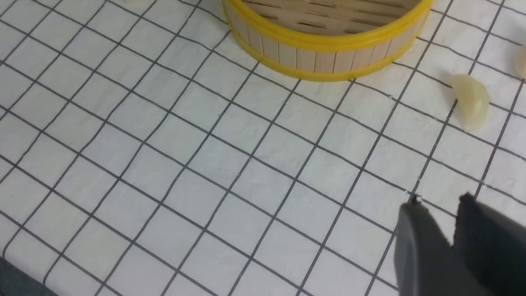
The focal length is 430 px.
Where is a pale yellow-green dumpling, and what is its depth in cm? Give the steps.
Position in the image: (469, 88)
Endpoints: (465, 74), (479, 128)
Apparent size = √((479 - 465)² + (128 - 74)²) = 56 px
True size ≈ 5.3 cm
Depth = focal length · true size / apparent size = 430 · 5.3 / 56 = 40.7 cm
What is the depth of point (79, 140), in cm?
43.1
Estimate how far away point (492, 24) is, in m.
0.46
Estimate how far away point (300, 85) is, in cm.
44.4
